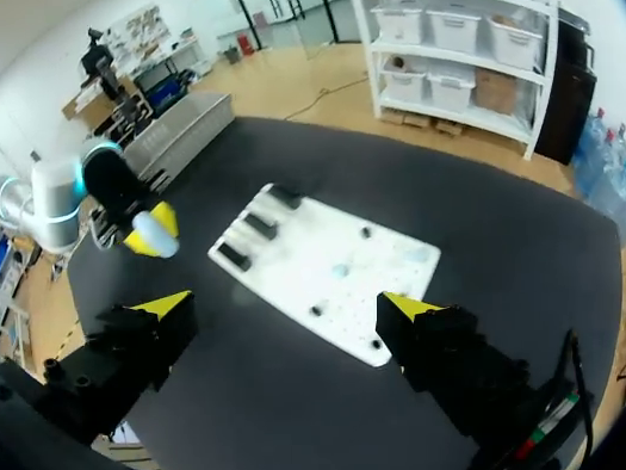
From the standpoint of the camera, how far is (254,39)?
3.148 m

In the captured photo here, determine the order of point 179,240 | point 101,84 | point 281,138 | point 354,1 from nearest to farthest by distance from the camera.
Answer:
1. point 179,240
2. point 281,138
3. point 354,1
4. point 101,84

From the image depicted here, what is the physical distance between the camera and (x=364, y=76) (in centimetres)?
204.2

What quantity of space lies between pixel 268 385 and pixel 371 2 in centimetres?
240.1

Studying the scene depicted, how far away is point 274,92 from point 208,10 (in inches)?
109.62

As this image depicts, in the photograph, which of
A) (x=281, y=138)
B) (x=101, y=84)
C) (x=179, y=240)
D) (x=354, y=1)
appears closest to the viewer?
(x=179, y=240)

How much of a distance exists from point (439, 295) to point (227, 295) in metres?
0.278

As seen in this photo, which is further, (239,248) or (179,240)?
(179,240)

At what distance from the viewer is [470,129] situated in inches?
53.56

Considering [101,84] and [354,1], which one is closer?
[354,1]

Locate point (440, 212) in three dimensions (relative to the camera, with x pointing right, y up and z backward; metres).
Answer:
(0.177, 0.027, -0.318)

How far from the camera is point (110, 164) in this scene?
230 millimetres

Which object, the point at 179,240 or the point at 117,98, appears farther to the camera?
the point at 117,98

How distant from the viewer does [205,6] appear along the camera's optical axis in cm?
266.5

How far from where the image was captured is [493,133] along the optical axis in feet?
4.237

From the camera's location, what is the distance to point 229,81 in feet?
9.189

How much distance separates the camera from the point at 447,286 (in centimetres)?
26.6

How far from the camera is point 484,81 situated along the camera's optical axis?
3.418ft

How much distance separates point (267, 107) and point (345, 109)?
761 millimetres

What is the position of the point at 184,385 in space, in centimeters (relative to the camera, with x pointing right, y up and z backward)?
(-17.2, -21.7, -27.2)

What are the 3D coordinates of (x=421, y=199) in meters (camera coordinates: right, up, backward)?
(0.157, 0.047, -0.338)

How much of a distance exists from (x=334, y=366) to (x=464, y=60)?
4.818ft

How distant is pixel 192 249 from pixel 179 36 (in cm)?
449.4
